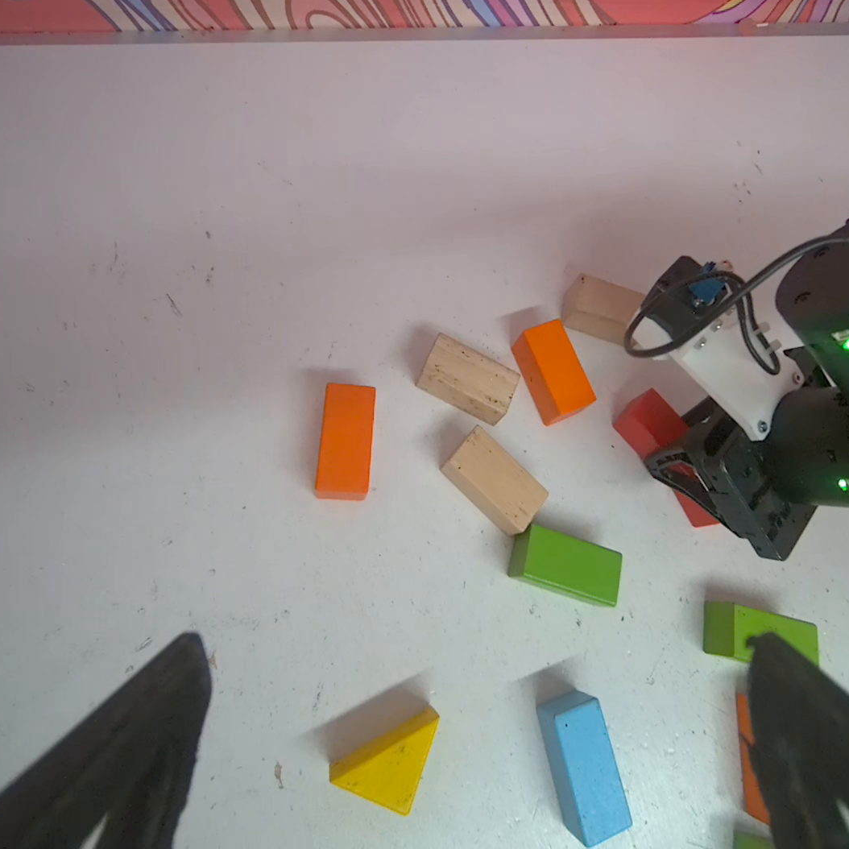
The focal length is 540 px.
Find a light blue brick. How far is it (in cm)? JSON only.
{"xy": [593, 803], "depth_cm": 28.0}
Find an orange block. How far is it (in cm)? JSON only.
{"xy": [351, 400], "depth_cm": 32.0}
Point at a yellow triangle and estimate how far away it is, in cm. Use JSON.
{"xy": [378, 773], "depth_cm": 26.3}
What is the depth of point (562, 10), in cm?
53.9
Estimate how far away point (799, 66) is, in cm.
60.2
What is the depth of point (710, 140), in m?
0.522
